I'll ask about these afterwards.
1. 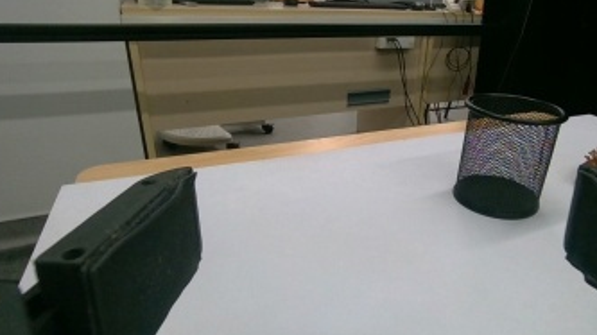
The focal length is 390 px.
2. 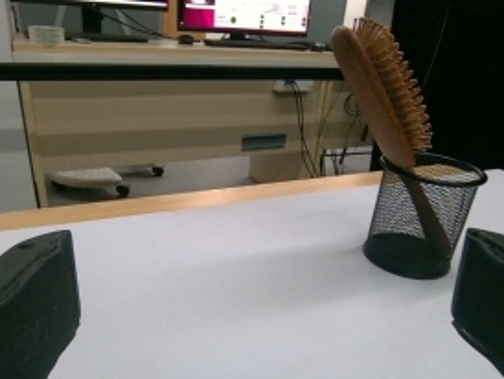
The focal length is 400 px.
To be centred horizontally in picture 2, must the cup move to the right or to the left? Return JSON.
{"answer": "left"}
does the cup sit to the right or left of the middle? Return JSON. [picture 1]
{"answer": "right"}
